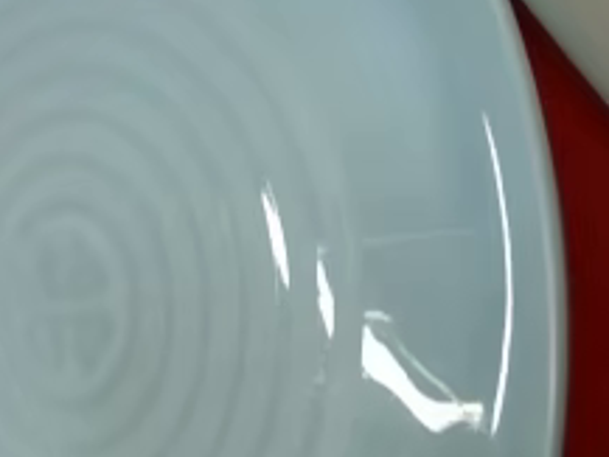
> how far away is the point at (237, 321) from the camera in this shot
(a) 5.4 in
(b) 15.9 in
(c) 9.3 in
a
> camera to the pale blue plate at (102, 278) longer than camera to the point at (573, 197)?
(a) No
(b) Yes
b
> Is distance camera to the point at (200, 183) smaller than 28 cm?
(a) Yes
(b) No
a
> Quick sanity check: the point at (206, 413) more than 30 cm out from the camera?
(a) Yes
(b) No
b
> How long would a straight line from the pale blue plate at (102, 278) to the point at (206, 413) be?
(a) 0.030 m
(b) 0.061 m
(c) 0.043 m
a
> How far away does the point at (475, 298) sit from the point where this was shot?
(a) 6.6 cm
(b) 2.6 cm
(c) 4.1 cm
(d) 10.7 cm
d
